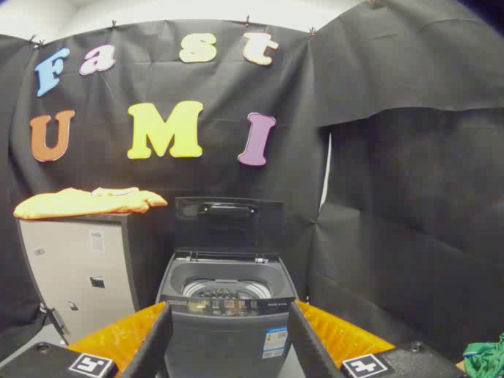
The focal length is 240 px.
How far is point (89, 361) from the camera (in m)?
0.064
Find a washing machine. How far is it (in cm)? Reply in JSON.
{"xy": [226, 287], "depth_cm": 79.8}
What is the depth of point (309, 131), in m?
1.068
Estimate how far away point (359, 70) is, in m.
0.631
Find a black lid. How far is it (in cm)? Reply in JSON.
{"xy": [226, 224], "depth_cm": 81.5}
